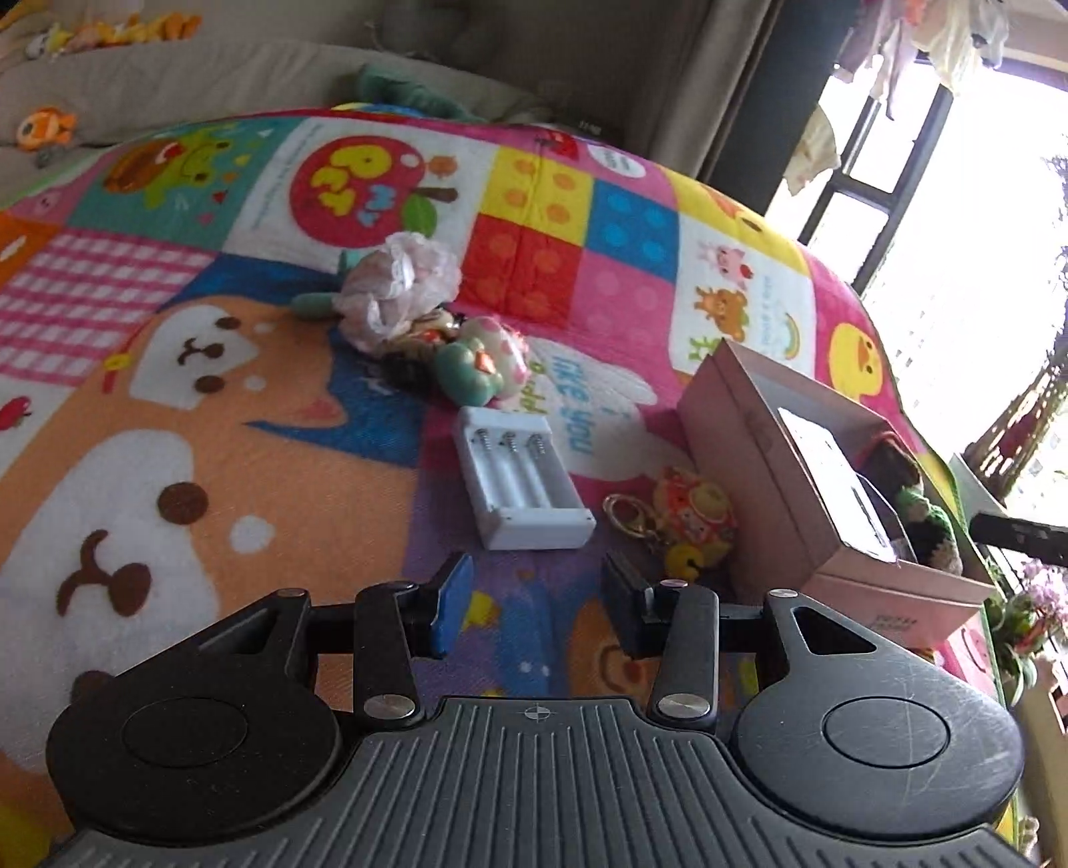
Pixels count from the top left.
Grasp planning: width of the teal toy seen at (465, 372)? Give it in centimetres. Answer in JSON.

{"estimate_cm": 3.1}

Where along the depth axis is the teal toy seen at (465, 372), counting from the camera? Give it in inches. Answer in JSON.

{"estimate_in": 9.9}

